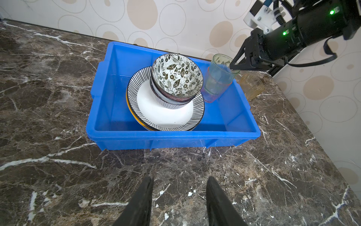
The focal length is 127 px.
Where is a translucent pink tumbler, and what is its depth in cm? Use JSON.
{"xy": [211, 94], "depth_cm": 40.4}
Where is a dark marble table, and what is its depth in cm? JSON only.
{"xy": [58, 97], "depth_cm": 30.4}
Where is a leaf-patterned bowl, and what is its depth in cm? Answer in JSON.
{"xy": [176, 75], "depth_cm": 33.1}
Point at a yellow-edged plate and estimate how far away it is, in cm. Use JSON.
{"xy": [133, 110], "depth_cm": 27.0}
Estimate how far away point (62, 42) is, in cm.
39.4
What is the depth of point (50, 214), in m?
0.205
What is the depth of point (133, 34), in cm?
50.0
